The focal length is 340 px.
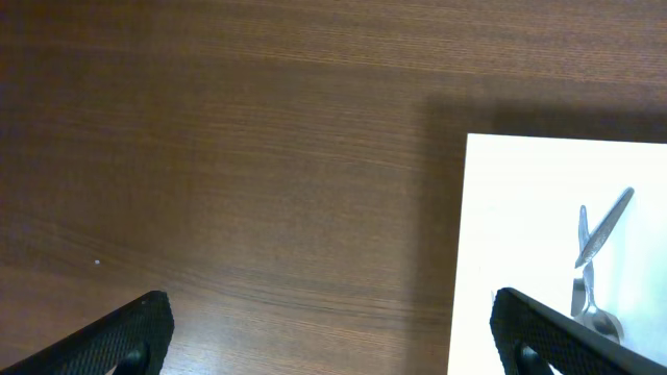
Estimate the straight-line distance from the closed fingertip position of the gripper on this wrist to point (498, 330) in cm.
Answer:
4.7

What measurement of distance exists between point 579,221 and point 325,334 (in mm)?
281

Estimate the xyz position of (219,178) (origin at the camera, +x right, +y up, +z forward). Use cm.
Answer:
(-13.0, 1.1, 38.1)

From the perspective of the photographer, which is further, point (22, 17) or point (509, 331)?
point (22, 17)

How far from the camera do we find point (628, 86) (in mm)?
321

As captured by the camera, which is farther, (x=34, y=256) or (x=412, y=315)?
(x=34, y=256)

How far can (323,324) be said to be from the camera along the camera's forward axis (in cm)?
36.5

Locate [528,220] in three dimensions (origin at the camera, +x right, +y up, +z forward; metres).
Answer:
(0.189, -0.031, 0.328)

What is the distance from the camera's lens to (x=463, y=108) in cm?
34.3

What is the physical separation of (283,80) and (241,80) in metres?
0.049

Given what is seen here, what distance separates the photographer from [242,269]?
1.239 feet

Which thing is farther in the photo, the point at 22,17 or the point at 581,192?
the point at 22,17

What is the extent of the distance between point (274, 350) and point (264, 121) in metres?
0.254

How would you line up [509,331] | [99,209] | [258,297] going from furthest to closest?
[99,209] > [258,297] > [509,331]

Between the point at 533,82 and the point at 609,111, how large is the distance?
0.249ft

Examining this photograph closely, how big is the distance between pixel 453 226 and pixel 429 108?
0.405 ft

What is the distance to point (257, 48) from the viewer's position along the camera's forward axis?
0.373m

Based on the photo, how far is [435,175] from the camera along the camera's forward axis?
0.348 m

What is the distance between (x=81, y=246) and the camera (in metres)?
0.406

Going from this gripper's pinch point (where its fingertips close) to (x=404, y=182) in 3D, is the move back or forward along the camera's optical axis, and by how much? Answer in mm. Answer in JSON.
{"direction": "forward", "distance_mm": 257}

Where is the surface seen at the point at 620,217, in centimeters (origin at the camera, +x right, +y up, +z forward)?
(27.5, -2.8, 32.2)

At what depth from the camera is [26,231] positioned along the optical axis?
0.417 m

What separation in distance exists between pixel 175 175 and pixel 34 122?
20.1 cm

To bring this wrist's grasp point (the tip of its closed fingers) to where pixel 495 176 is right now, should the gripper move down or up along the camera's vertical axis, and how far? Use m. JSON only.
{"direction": "up", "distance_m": 0.044}

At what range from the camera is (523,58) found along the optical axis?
0.334m

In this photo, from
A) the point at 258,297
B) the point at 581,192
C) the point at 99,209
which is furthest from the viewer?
the point at 99,209

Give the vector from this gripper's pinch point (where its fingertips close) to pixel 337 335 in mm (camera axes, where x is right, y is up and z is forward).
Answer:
(4, -125, 268)
